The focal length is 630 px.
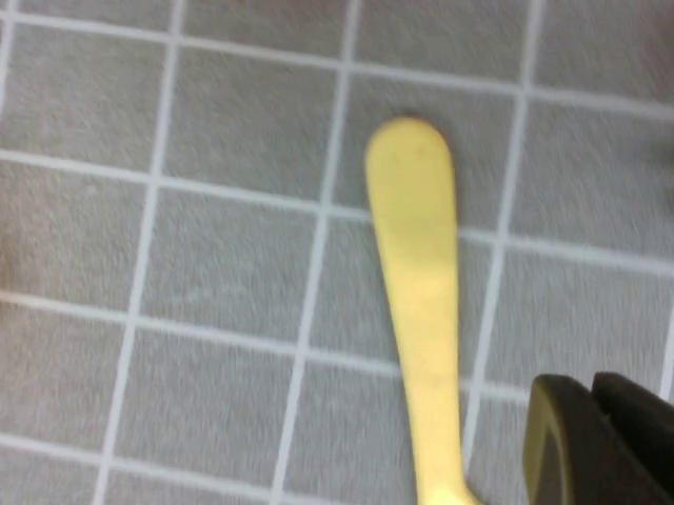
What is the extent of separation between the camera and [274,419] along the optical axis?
195 mm

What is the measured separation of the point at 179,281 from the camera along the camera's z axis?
19.8cm

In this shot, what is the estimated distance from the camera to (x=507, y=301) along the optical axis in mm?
194

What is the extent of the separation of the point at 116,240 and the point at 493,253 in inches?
4.61

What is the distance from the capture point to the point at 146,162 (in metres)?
0.20

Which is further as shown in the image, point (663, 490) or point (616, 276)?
point (616, 276)

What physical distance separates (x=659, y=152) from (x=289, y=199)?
0.11 m

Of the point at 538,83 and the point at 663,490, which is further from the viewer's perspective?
the point at 538,83

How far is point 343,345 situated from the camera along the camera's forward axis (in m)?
0.20

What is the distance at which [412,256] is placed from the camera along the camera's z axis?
19.3 cm

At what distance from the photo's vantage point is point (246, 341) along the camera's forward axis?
0.20m

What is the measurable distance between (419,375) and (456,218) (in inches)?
1.94

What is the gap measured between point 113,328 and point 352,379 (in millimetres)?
76

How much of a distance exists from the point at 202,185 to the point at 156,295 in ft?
0.12

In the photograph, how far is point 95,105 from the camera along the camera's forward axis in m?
0.20

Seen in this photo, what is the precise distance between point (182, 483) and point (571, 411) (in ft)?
0.45

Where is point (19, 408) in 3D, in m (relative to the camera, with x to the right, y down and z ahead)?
(-0.097, 0.046, 0.198)

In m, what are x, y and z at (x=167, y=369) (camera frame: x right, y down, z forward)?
(-0.051, 0.034, 0.197)

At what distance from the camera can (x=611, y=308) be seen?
0.19 metres

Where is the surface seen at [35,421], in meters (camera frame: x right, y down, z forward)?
(-0.092, 0.050, 0.198)
